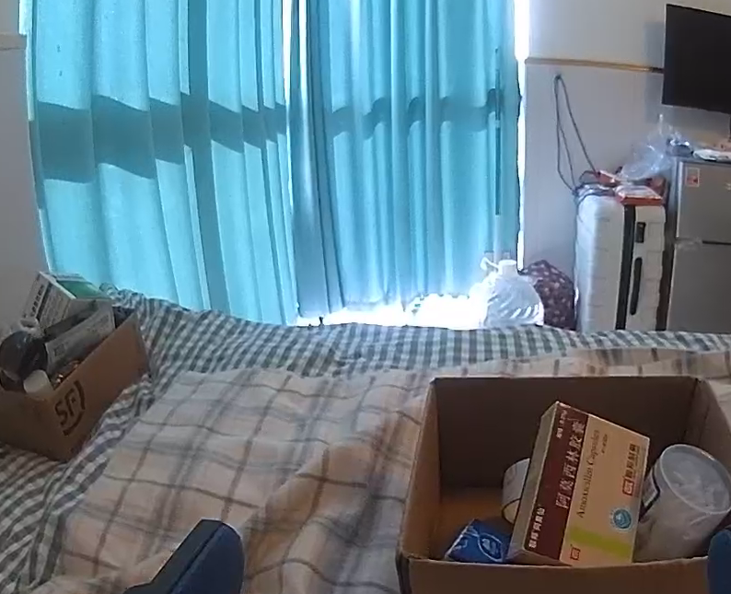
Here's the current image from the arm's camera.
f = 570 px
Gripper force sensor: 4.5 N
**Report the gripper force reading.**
4.5 N

**how far apart pixel x=549, y=186 and the red-and-yellow medicine carton located at x=584, y=486
Answer in a sentence.**
Measured point to point, pixel x=549, y=186 and the red-and-yellow medicine carton located at x=584, y=486 are 209.8 cm apart.

**Along the viewing direction, how far away is the red-and-yellow medicine carton located at x=584, y=486? Answer in a sentence.**
The red-and-yellow medicine carton located at x=584, y=486 lies at roughly 31.1 cm from the camera.

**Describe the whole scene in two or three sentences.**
Two open cardboard boxes filled with assorted items sit on a bed with checked and plaid bedding. Behind the bed, teal curtains are drawn across a bright window. On the right are a pale suitcase, a grey fridge-like cabinet and a dark screen.

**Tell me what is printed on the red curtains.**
The curtains are teal rather than red, and no print is visible on them.

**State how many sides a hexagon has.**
Six sides

**depth check: pixel x=408, y=76 vs the blue packet located at x=478, y=543, which is farther
Answer in a sentence.**
Given pixel x=408, y=76 and the blue packet located at x=478, y=543, the farther one from the lens is pixel x=408, y=76.

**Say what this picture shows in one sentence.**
A bed with checked bedding holds two open boxes of items, with bright curtains behind it.

**Which is nearer to us in this shot, pixel x=145, y=178 or pixel x=549, y=186? Answer in a sentence.**
Comparing how far pixel x=145, y=178 and pixel x=549, y=186 are from the camera, the nearer is pixel x=145, y=178.

